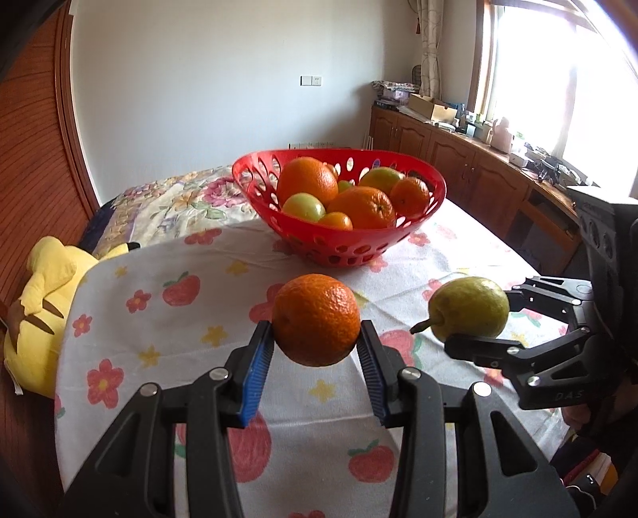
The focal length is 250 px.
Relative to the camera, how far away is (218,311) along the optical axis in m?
0.229

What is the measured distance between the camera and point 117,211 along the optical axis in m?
0.796

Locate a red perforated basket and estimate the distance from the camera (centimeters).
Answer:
(339,247), 21.5 centimeters

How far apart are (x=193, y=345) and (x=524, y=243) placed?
5.271 ft

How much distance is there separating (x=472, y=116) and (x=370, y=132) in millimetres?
992

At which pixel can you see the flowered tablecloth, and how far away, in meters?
(160, 319), 0.214 meters

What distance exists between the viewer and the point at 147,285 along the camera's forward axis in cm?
24.5

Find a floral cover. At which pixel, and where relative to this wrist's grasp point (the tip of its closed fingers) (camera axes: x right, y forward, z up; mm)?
(172, 199), offset (-631, 776, 317)

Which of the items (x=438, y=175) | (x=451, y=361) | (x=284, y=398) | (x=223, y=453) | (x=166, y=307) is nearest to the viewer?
(x=223, y=453)

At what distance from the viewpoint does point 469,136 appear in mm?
1244

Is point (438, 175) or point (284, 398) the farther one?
point (438, 175)

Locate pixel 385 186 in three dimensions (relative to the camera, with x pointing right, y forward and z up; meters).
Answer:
(0.082, 0.275, 0.093)

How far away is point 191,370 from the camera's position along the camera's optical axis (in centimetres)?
18.0

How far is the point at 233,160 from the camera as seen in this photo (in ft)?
5.921

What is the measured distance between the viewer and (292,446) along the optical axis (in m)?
0.142

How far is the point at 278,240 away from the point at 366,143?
2129 millimetres

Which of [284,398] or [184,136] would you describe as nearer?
[284,398]

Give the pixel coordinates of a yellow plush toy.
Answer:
(44, 311)

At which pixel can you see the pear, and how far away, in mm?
(471,307), 132 mm

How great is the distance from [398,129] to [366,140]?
45.6 cm

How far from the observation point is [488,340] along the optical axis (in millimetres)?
118

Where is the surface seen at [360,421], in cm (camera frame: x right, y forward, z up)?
(3.3, 15.8, -12.1)
